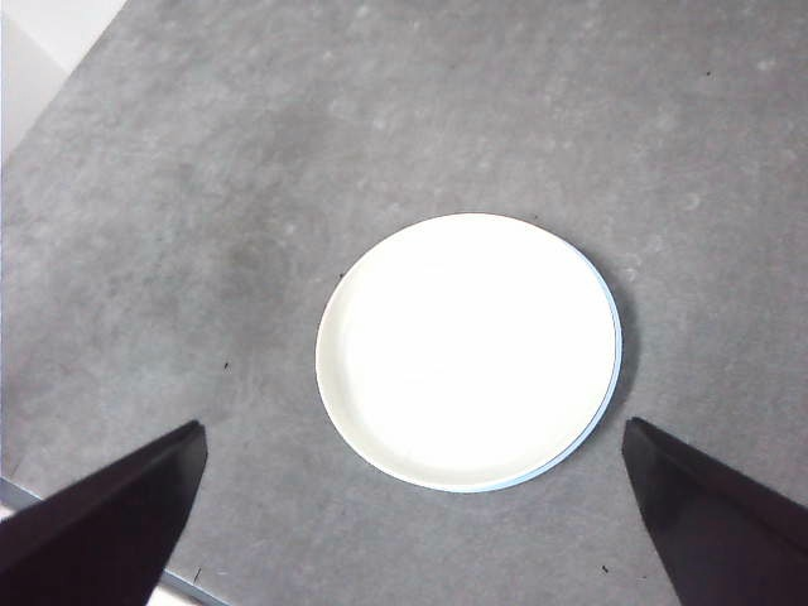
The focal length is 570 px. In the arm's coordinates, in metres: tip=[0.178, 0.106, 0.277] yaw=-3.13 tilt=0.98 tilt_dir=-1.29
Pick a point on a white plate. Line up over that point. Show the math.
White plate: pixel (467, 352)
Spot straight below the gripper: (578, 574)
Error right in the picture ~ -0.054 m
Error up in the picture ~ 0.144 m
Picture right, in the arm's axes = (cos(yaw), sin(yaw)) = (cos(-3.13), sin(-3.13)) = (-1.000, -0.012)
Picture up, in the arm's axes = (-sin(yaw), cos(yaw)) = (0.012, -1.000)
Move = error right * picture right + error up * picture up = -0.054 * (-1.000, -0.012) + 0.144 * (0.012, -1.000) = (0.056, -0.143) m
Goal = tip + move = (0.178, 0.106) + (0.056, -0.143) = (0.234, -0.037) m
Length of the move = sqrt(0.056**2 + (-0.143)**2) = 0.154 m
Lined up before moving (within 0.02 m)? 0.154 >= 0.02, so no
